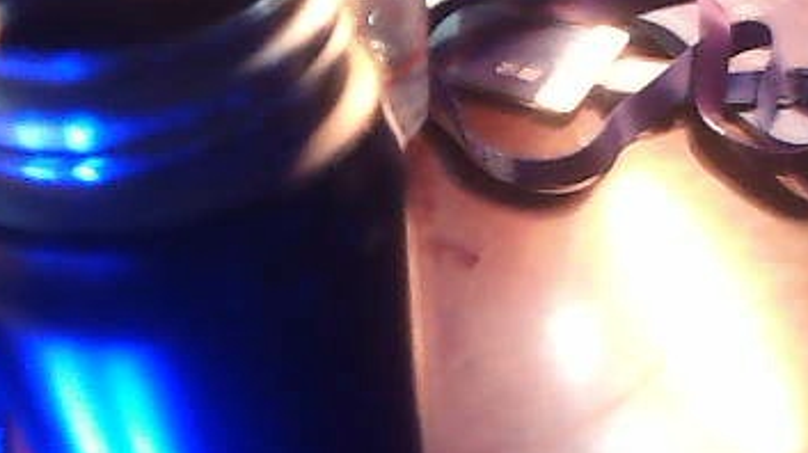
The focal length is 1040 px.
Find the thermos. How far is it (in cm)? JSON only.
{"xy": [193, 362], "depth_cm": 12.8}
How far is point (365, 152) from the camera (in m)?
0.130
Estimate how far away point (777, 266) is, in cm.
36.6
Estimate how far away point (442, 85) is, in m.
0.452
